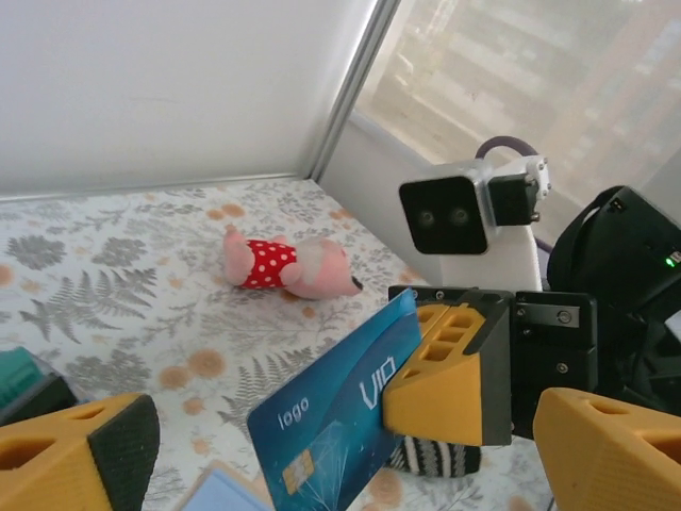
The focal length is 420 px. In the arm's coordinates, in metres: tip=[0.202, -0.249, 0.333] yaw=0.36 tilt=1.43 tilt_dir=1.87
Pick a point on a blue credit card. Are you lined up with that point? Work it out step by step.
Blue credit card: pixel (341, 421)
Going straight down, the gripper lands at: (291, 492)
Offset right in the picture ≈ 0.013 m
Offset up in the picture ≈ 0.024 m
Picture right, in the arm's axes = (cos(yaw), sin(yaw)) = (cos(0.36), sin(0.36)) = (0.936, 0.352)
Picture up, in the arm's axes = (-sin(yaw), cos(yaw)) = (-0.352, 0.936)
Move = offset right * picture right + offset up * picture up = 0.013 * (0.936, 0.352) + 0.024 * (-0.352, 0.936) = (0.004, 0.027) m
Goal = tip + move = (0.202, -0.249) + (0.004, 0.027) = (0.206, -0.222) m
Distance to move = sqrt(0.004^2 + 0.027^2) = 0.027 m
Lined up (within 0.02 m)? 0.027 >= 0.02, so no
